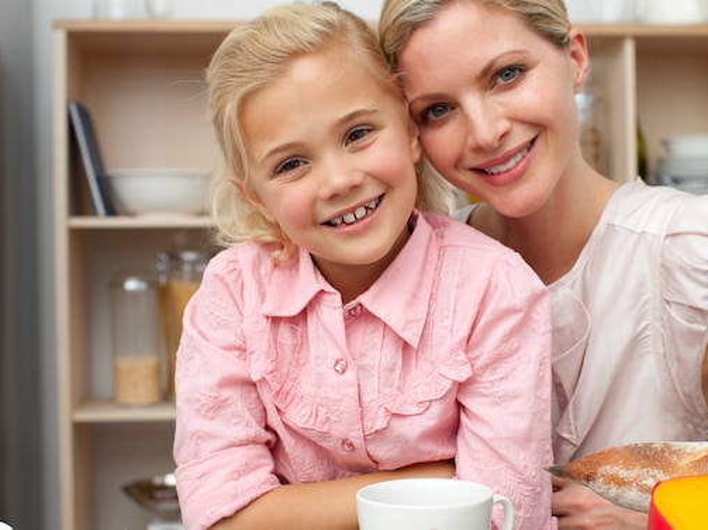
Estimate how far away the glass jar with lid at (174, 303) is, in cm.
264.3
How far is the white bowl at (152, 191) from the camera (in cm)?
257.0
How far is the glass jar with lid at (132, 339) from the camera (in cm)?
263.7
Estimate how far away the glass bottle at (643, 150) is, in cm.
282.0
